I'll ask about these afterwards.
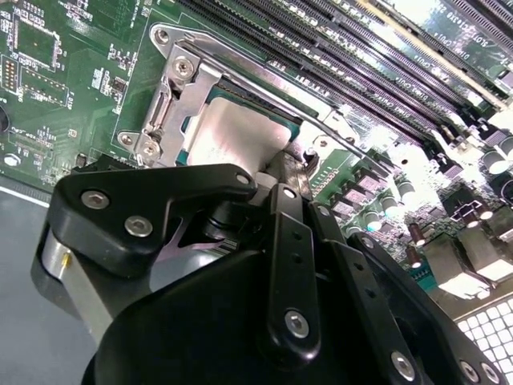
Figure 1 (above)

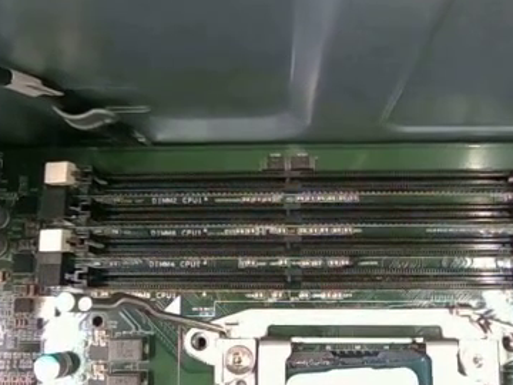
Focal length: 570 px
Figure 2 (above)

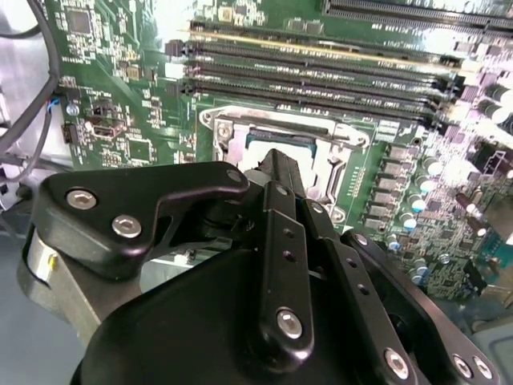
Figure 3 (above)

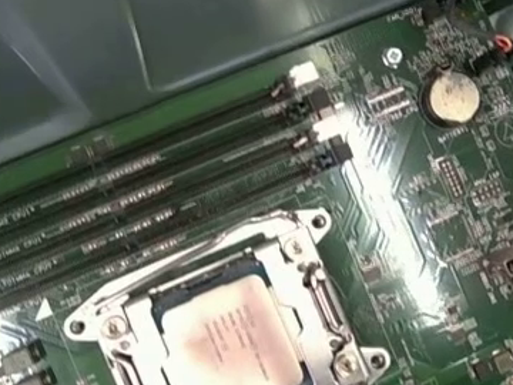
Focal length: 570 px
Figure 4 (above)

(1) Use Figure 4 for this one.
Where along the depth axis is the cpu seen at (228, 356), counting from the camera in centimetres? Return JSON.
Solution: {"value_cm": 19.9}
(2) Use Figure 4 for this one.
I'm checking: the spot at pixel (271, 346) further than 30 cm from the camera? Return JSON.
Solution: {"value": false}
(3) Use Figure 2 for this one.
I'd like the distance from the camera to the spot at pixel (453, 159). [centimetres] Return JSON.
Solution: {"value_cm": 18.4}
